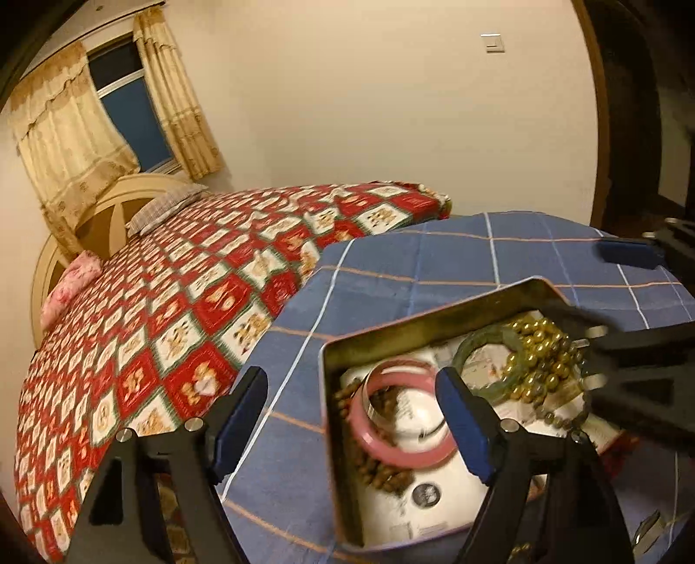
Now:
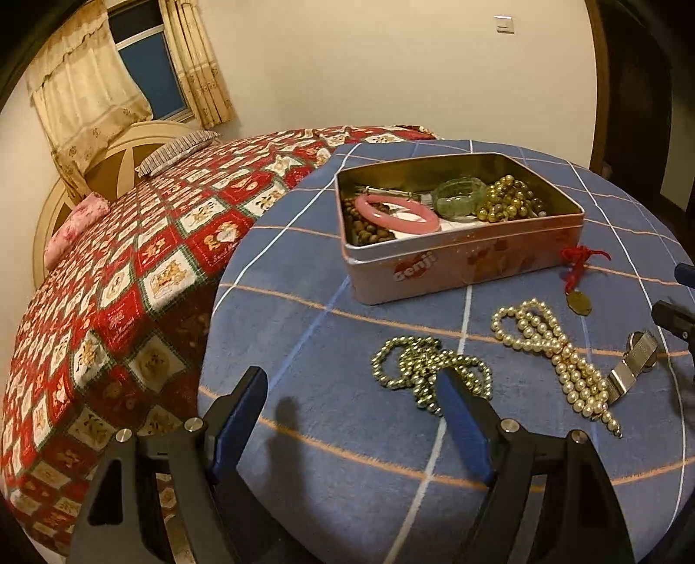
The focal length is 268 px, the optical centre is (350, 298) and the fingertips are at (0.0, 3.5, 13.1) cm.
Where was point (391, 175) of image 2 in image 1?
[397, 335]
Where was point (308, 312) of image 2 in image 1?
[308, 555]
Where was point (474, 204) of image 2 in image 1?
[507, 385]
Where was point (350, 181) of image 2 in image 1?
[342, 360]
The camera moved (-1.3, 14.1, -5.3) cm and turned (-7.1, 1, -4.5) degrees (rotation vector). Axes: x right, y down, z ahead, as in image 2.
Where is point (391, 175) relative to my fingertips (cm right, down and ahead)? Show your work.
Same point in image 1: (397, 335)
Lens distortion: too large to triangulate
Depth ≈ 26.8 cm
Right of the camera ≈ 4.5 cm
Down from the camera ≈ -13.5 cm
Offset = (right, down, depth) − fingertips = (4.5, -13.5, 26.8) − (0.0, 3.5, 13.1) = (4.5, -17.0, 13.7) cm
Between the fingers? no
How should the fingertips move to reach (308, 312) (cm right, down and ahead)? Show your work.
Same point in image 1: (308, 555)
Lens distortion: too large to triangulate
Depth ≈ 18.4 cm
Right of the camera = (x − centre x) × depth ÷ focal length = (308 − 350) × 18.4 ÷ 268 = -2.9 cm
Down from the camera = (y − centre y) × depth ÷ focal length = (312 − 298) × 18.4 ÷ 268 = 1.0 cm
Offset = (right, down, depth) − fingertips = (-2.9, 1.0, 18.4) − (0.0, 3.5, 13.1) = (-2.9, -2.5, 5.3) cm
Between the fingers? no
